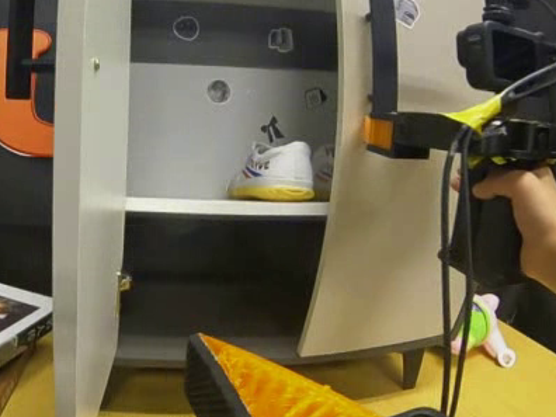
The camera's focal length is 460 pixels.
Of pixel (107, 55) and pixel (187, 183), which has the smaller depth? Format: JSON
Answer:
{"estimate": "pixel (107, 55)"}
I want the one farther from the camera, pixel (289, 68) or pixel (114, 407). Format: JSON
Answer:
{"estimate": "pixel (289, 68)"}
am i right that pixel (275, 0) is further from camera than pixel (430, 96)
Format: JSON
Answer:
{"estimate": true}
